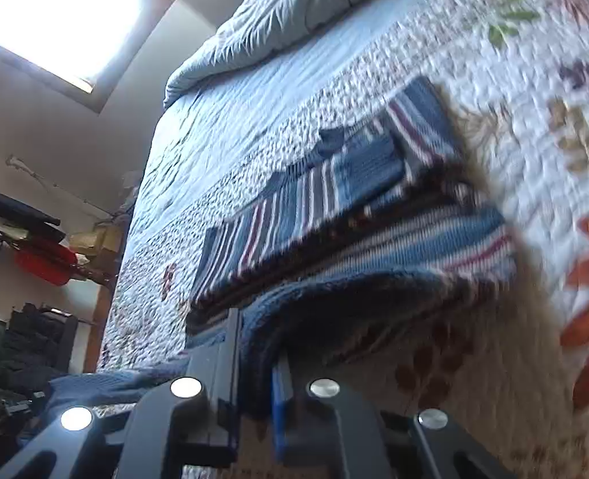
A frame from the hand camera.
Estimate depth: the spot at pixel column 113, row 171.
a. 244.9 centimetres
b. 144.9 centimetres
a
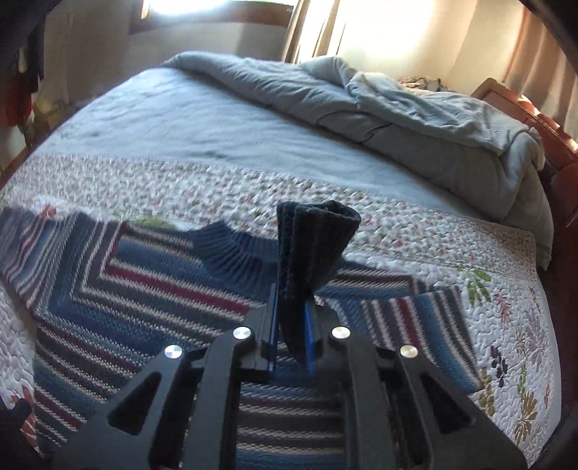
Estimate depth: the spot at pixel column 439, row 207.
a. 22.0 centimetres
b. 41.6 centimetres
b
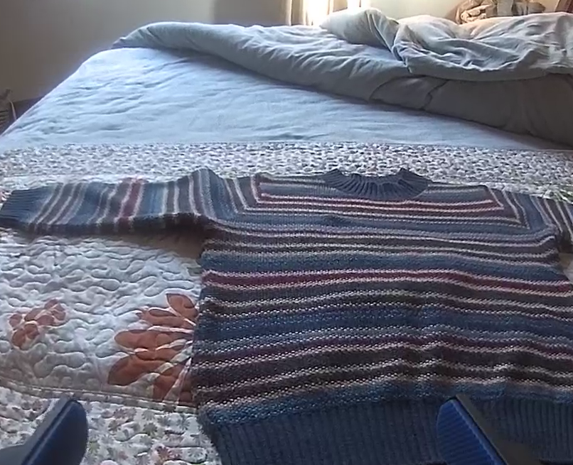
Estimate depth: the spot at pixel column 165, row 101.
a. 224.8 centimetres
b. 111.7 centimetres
b
